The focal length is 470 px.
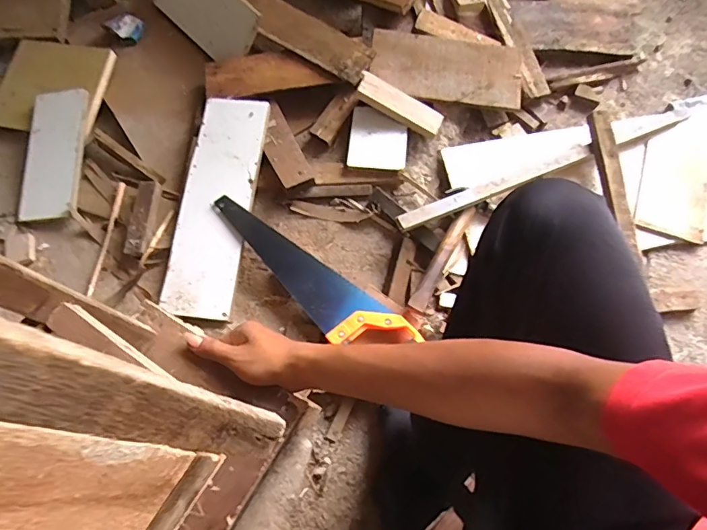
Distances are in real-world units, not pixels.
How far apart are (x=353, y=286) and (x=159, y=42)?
69.1 centimetres

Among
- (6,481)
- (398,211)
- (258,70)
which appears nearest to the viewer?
(6,481)

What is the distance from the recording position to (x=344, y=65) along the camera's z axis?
88.1 centimetres

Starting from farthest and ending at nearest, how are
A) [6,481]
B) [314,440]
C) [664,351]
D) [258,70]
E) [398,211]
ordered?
[258,70]
[398,211]
[314,440]
[664,351]
[6,481]

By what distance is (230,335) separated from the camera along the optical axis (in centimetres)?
53.2

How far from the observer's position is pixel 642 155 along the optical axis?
0.92 m

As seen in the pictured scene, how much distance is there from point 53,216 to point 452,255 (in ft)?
2.39

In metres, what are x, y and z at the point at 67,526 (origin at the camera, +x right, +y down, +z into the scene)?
(-0.151, 0.139, 0.251)

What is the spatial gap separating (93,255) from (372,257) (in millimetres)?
496

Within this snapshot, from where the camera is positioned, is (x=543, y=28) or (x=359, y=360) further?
(x=543, y=28)

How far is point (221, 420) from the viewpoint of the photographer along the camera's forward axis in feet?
1.10

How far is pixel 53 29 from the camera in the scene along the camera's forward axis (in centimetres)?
101.5

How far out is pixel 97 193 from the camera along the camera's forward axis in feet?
2.87

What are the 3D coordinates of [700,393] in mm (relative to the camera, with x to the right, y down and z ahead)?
(196, 73, 267)

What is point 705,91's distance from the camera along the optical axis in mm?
975

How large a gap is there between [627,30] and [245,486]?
1119 millimetres

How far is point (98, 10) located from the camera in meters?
1.07

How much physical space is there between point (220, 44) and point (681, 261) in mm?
973

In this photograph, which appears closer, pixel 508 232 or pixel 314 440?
pixel 508 232

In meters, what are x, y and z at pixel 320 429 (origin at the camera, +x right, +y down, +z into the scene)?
(-0.052, 0.256, 0.736)

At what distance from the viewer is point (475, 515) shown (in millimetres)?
398

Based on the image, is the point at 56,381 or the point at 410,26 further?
the point at 410,26

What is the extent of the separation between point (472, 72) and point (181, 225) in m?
0.60
